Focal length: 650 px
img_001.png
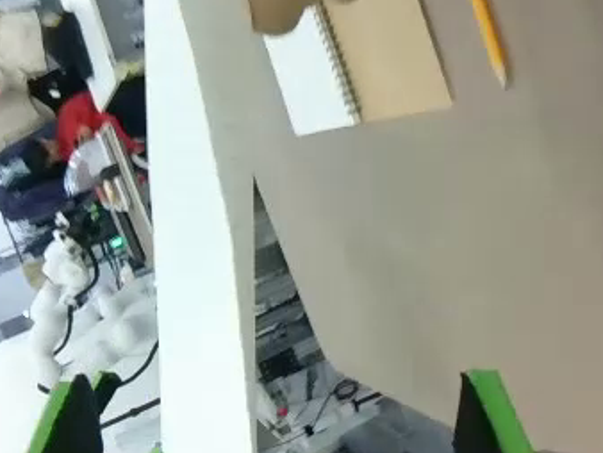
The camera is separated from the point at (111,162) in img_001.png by 225 centimeters.
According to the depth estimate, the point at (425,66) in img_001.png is 46 centimeters from the camera.
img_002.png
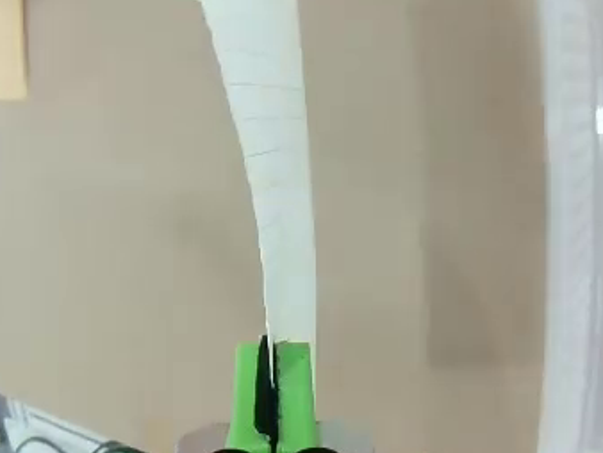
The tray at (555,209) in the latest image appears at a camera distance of 25 centimeters.
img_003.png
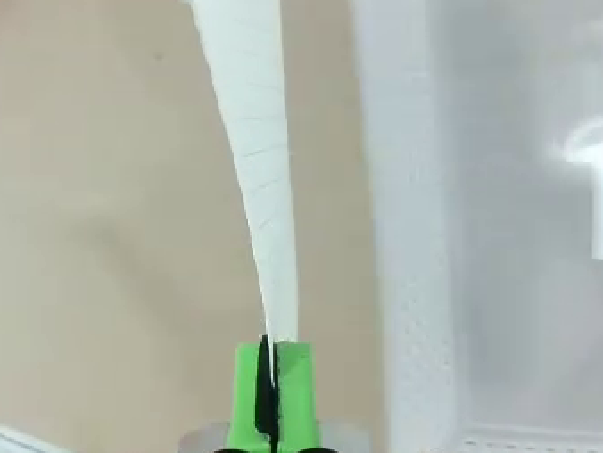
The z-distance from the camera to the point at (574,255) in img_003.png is 32 centimeters.
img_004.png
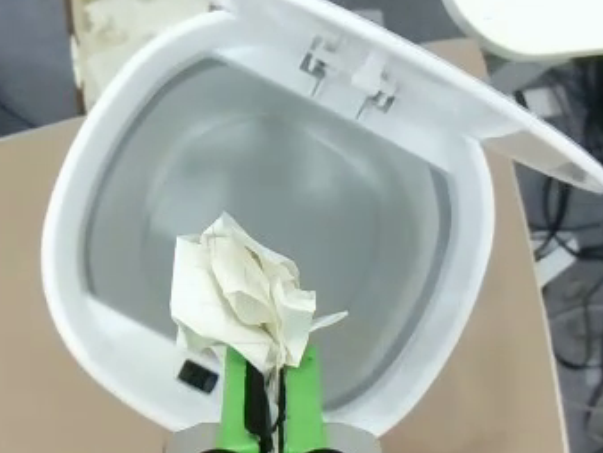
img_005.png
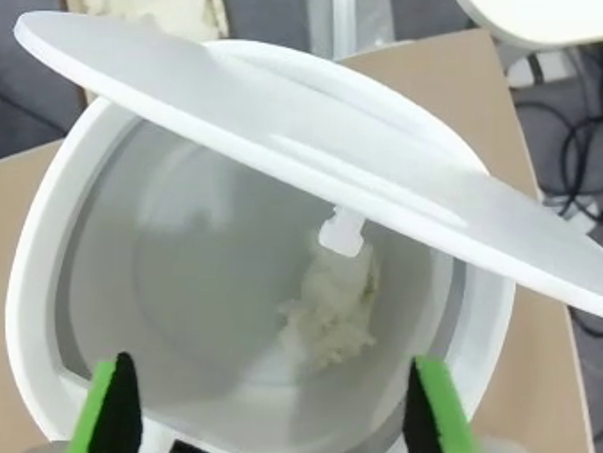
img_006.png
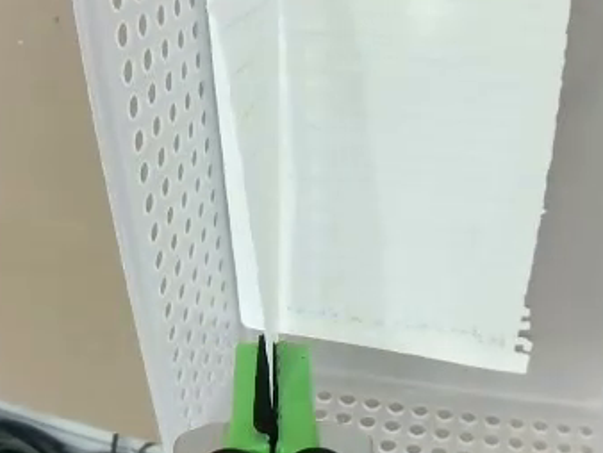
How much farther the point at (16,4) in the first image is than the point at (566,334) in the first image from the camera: 308 centimeters.
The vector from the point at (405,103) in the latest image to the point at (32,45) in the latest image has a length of 17 centimeters.
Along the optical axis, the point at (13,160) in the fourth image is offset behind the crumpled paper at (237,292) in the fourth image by 18 centimeters.
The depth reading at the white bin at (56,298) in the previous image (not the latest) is 18 centimeters.
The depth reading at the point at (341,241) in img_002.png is 40 centimeters.
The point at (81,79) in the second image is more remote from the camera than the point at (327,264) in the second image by 9 centimeters.
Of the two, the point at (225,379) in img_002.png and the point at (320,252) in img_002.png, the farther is the point at (225,379) in img_002.png.
